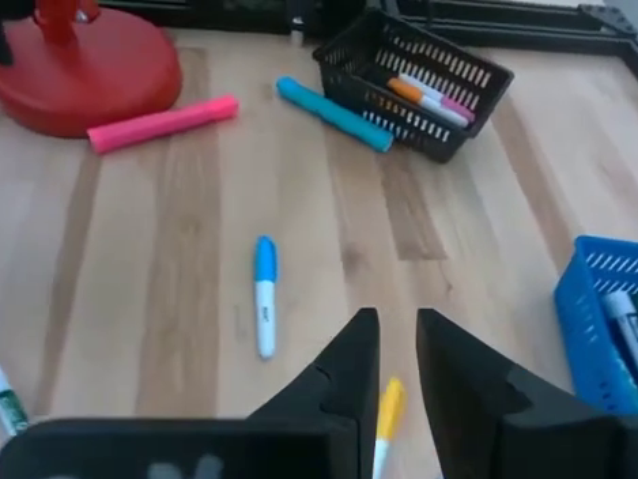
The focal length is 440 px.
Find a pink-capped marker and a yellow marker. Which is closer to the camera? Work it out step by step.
Pink-capped marker: pixel (110, 136), depth ~ 33.8 cm
Yellow marker: pixel (391, 407), depth ~ 26.7 cm
Compare the depths: 26.7 < 33.8
Closer to the camera: yellow marker
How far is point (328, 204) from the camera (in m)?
0.35
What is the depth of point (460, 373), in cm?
7.3
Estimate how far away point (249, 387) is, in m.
0.27
